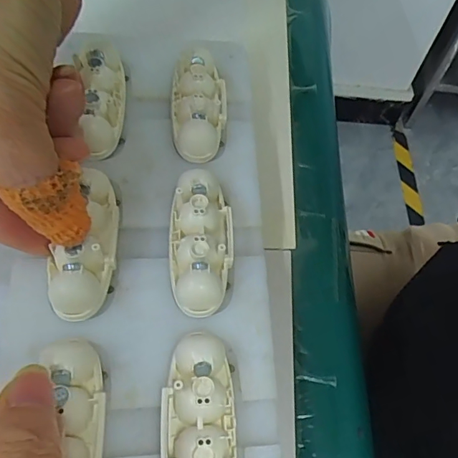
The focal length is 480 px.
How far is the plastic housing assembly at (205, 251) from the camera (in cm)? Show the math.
Endpoints: (200, 167), (200, 317)
Physical size ≈ 6.1 cm
Size in pixels = 317 − 167 = 150 px
Distance from the camera = focal length × physical size ÷ size in pixels = 480 × 6.1 ÷ 150 = 19.5 cm
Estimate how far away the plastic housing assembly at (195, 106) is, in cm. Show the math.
Endpoints: (198, 48), (198, 163)
Physical size ≈ 5.4 cm
Size in pixels = 163 − 48 = 115 px
Distance from the camera = focal length × physical size ÷ size in pixels = 480 × 5.4 ÷ 115 = 22.5 cm
